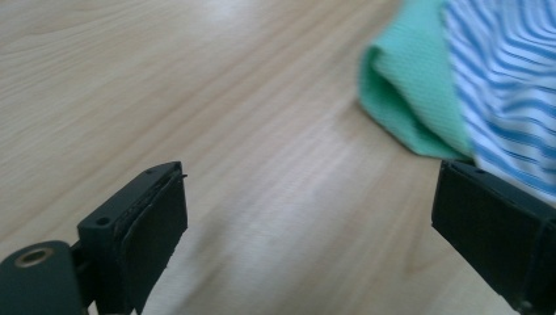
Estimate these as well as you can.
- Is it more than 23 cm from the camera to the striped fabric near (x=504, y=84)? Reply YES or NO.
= NO
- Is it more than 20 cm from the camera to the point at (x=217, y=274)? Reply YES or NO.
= NO
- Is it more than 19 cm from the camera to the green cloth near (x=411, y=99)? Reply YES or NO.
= NO
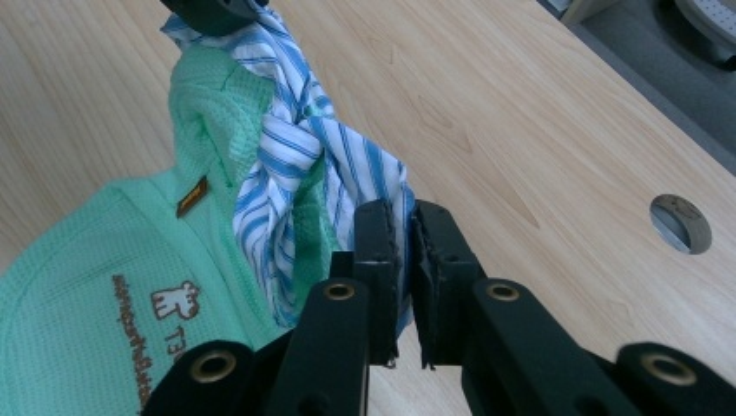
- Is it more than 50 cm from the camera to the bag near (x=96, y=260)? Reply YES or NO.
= NO
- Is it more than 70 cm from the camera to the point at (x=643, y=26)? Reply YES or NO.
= YES
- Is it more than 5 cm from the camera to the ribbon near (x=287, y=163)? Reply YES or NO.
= YES
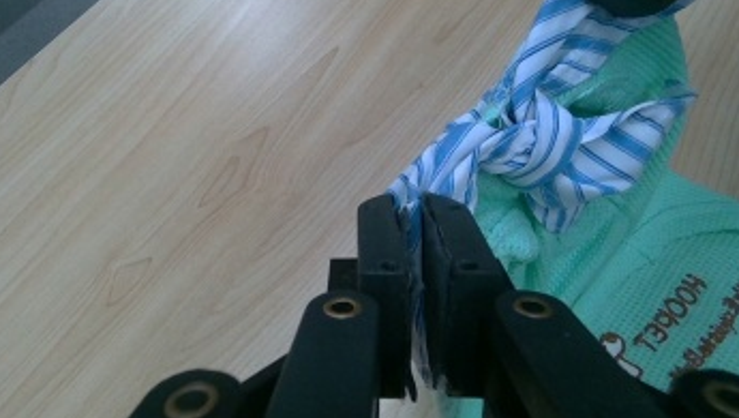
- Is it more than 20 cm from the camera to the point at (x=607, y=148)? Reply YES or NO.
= NO
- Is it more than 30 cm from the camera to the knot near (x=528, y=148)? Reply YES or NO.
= NO
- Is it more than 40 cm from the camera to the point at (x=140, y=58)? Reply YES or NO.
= NO
